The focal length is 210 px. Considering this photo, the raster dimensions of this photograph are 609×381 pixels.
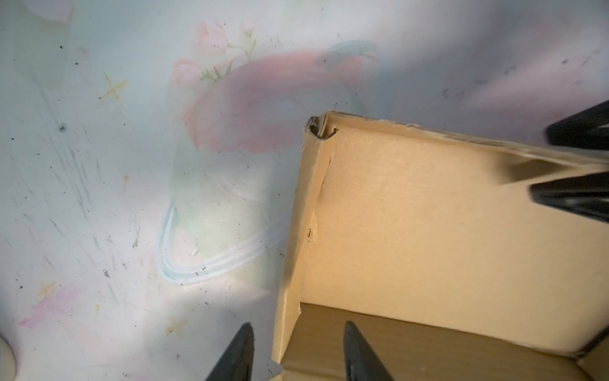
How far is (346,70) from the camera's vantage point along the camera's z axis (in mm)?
189

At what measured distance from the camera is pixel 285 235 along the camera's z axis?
20.3 cm

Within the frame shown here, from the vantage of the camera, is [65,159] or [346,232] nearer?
[346,232]

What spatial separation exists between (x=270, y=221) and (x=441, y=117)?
177 millimetres

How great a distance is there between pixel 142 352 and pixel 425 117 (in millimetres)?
348

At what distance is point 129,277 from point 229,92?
7.62 inches

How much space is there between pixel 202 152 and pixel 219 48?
0.088 metres

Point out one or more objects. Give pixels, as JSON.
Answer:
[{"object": "side wall", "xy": [289, 264]}]

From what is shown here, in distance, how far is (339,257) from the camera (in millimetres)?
187

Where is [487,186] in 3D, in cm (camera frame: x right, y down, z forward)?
(14.1, -1.5, 15.6)

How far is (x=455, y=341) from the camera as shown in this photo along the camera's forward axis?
0.626 ft

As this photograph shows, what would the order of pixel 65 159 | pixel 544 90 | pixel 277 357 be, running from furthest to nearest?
pixel 65 159
pixel 544 90
pixel 277 357

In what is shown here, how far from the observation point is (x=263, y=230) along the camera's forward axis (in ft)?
0.668

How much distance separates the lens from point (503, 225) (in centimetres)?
16.4

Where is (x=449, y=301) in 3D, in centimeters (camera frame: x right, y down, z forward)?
(13.7, 7.8, 19.0)

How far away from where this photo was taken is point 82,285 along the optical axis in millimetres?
216

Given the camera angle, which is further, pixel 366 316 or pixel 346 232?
pixel 366 316

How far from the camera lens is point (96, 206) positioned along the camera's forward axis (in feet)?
0.682
